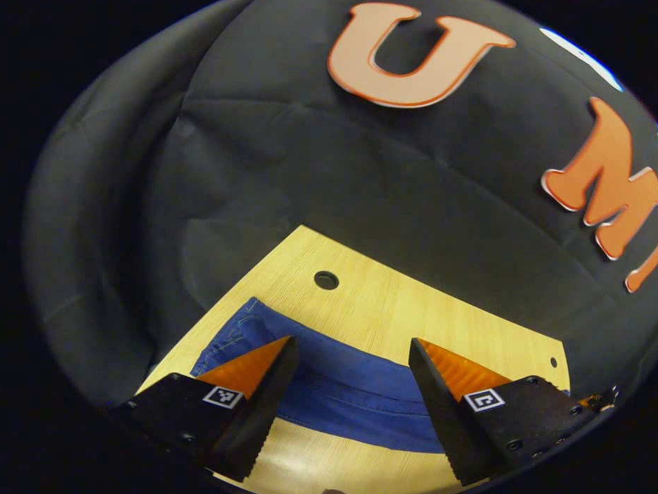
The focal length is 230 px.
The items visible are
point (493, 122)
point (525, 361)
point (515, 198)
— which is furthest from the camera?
point (525, 361)

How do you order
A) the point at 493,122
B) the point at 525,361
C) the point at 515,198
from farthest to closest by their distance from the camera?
the point at 525,361 → the point at 515,198 → the point at 493,122

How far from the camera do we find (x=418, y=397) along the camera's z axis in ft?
0.93

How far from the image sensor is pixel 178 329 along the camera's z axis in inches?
29.97

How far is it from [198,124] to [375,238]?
1.812 feet

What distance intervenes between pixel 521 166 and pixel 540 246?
21.3 cm

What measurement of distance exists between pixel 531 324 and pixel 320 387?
0.69 meters

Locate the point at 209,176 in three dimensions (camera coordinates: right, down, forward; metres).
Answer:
(-0.323, -0.211, 0.516)

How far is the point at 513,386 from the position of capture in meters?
0.05

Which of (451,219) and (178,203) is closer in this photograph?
(451,219)

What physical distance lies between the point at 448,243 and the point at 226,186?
58.6 cm

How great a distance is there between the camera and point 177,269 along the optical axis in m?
0.66

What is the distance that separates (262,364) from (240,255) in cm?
64.2

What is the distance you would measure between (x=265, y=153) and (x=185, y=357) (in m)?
0.49

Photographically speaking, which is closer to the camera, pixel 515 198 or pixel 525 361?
pixel 515 198

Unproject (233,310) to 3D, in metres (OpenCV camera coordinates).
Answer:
(-0.171, 0.124, 0.356)

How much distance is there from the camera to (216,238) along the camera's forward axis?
2.111 feet

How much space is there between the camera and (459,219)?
1.286 feet

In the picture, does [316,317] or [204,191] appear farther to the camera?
[204,191]

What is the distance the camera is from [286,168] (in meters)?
0.50

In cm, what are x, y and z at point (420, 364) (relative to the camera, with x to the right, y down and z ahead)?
(5.4, 8.3, 11.3)

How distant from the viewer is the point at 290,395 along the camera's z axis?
0.844ft

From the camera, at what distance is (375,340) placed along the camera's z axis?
0.39 metres
